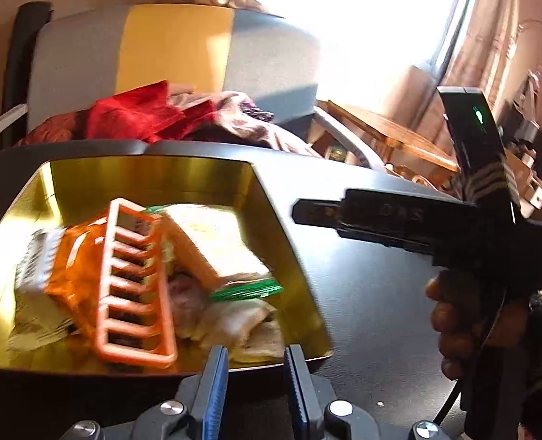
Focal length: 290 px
Input: Compute the norm of the vector from the spot at pixel (47, 81) to the spot at pixel (179, 69). Give it in metres. Digits only.
Output: 0.511
Input: Find which of the spot at pixel (179, 69) and the spot at pixel (383, 262) lies farther from the camera.
Output: spot at pixel (179, 69)
Input: Estimate depth: the spot at pixel (335, 177). Give it in metres. Digits only.
Output: 0.560
